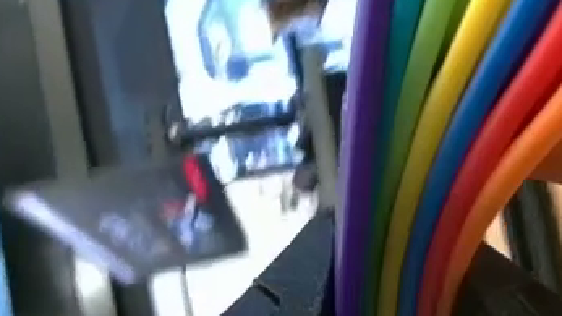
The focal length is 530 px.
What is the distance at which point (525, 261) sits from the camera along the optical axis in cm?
45.6

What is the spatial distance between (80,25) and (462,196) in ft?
12.127

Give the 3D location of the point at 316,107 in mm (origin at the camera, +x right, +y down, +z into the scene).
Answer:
(63, -86, 898)

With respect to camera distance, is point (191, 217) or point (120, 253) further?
point (120, 253)

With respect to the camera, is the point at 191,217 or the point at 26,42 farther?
the point at 26,42

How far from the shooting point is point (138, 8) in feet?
11.184

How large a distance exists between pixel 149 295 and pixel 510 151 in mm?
3469

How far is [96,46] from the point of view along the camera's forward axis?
3.433 m

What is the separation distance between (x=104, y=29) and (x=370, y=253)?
363.4cm

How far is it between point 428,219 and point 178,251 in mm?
1173

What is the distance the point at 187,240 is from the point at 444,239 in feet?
3.662

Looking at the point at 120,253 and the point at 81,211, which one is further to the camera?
the point at 120,253

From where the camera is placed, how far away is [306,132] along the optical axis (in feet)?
3.683

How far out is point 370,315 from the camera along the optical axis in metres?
0.077

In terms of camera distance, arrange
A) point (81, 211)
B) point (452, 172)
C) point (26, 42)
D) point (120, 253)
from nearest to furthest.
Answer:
point (452, 172), point (81, 211), point (120, 253), point (26, 42)

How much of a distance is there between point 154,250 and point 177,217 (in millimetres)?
161

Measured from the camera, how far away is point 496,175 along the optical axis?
6.6cm

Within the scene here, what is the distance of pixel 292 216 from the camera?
306.5 cm

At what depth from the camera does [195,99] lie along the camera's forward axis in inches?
133.18

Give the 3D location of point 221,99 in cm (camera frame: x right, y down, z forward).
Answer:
(-37.1, -37.1, 336.7)

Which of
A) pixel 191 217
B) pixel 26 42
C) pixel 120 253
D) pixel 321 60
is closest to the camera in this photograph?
pixel 321 60

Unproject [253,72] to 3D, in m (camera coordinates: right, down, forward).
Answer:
(-0.166, -0.542, 3.332)

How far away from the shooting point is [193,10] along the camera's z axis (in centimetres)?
336.5
